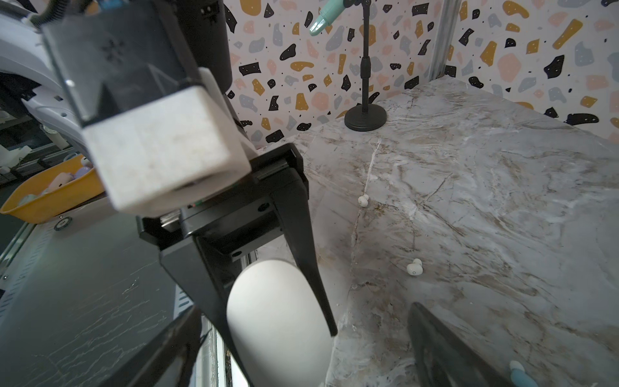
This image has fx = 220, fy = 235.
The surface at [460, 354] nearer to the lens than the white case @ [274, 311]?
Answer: yep
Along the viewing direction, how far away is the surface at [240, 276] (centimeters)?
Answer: I'd say 10.0 centimeters.
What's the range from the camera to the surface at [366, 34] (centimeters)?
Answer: About 46.6 centimeters from the camera.
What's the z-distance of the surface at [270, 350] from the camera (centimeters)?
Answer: It's roughly 9.4 centimeters from the lens.
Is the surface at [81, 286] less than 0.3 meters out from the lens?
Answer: nope
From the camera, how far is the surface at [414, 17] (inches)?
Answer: I'd say 23.6 inches.
